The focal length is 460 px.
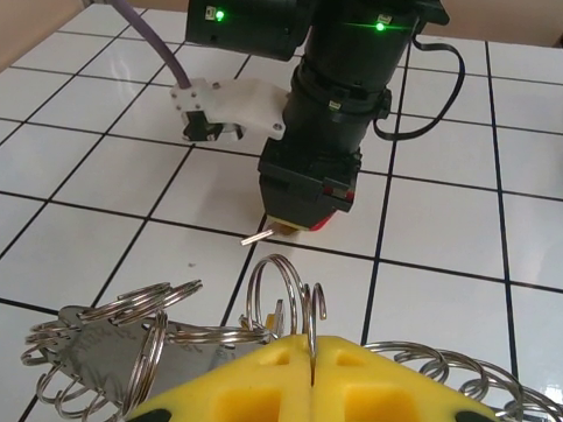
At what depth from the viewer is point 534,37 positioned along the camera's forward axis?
0.627m

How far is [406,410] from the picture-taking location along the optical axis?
0.070m

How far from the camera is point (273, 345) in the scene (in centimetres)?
8.6

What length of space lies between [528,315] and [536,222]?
9.6 centimetres

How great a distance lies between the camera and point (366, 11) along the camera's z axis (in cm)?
23.1

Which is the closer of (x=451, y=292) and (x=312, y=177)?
(x=312, y=177)

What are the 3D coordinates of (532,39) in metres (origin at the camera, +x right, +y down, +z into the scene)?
(0.359, -0.246, 0.628)

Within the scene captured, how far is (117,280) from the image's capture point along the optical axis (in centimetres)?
36.8

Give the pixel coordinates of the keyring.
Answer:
(100, 344)

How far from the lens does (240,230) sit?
0.396 m

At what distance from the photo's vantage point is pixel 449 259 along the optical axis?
14.27 inches

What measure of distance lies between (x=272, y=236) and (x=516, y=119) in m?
0.301

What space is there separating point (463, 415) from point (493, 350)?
0.282 meters

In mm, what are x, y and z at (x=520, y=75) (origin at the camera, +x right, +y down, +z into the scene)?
(291, -165, 537)

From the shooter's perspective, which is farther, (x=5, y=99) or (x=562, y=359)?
(x=5, y=99)

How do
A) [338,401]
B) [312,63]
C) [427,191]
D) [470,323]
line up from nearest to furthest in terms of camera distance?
1. [338,401]
2. [312,63]
3. [470,323]
4. [427,191]

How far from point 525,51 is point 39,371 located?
0.627m

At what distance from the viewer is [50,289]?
0.365 meters
